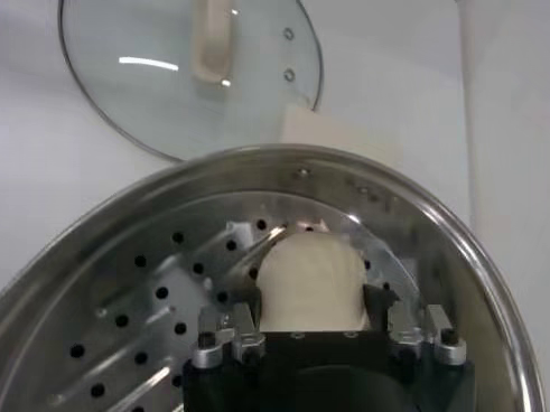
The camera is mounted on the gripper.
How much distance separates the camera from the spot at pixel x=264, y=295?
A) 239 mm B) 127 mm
A
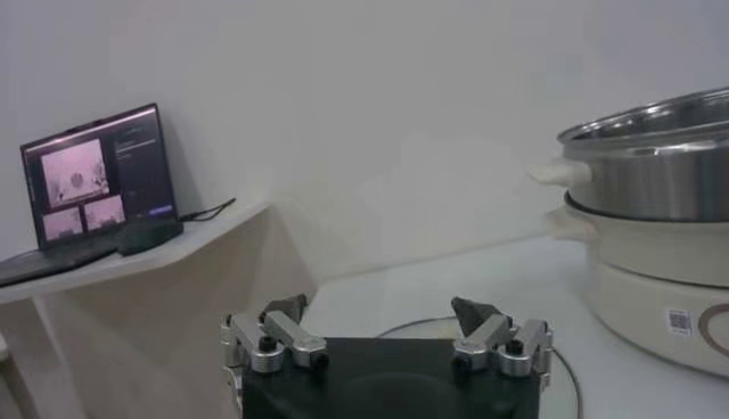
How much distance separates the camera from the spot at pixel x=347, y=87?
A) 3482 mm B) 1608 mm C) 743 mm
C
